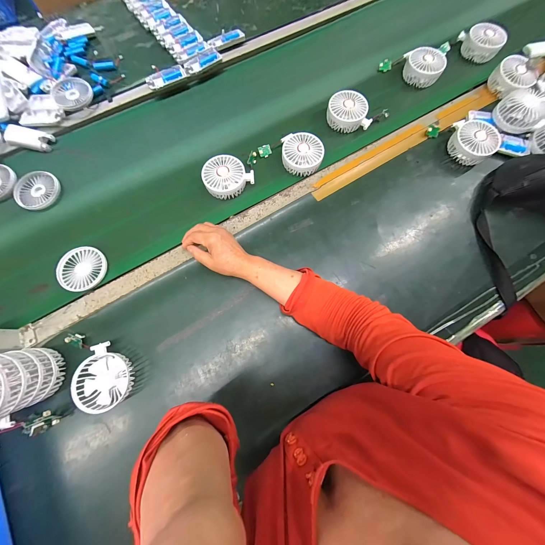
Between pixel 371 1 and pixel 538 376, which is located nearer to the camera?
pixel 371 1

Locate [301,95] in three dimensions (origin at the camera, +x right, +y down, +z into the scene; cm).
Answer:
(6.9, -42.5, 55.4)

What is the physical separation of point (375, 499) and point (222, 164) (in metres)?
0.527

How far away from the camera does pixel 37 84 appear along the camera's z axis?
0.547m

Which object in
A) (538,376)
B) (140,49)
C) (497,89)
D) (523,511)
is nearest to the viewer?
(523,511)

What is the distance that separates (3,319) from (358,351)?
0.630 metres

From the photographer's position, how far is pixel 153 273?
0.449 m

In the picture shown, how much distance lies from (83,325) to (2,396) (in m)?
0.137

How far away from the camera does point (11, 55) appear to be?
21.47 inches

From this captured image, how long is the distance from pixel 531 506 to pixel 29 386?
55.9 cm

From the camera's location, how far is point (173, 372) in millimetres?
414

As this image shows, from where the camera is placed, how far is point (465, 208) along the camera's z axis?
0.474 m

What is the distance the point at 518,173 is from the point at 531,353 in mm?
1514

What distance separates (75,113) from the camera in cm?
53.2

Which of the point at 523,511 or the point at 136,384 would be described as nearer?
the point at 523,511

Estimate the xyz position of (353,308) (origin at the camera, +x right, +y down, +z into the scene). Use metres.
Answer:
(0.128, 0.057, 0.363)

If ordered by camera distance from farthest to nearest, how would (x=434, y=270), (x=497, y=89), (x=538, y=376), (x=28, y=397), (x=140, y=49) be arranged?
(x=538, y=376) > (x=140, y=49) > (x=497, y=89) > (x=434, y=270) > (x=28, y=397)

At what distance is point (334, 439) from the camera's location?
0.864 feet

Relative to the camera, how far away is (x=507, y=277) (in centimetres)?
43.1

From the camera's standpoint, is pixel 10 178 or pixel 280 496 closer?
pixel 280 496

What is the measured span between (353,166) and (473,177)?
0.851 feet

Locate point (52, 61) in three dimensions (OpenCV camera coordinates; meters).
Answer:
(-0.529, -0.508, 0.555)

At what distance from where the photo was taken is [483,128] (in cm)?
45.4
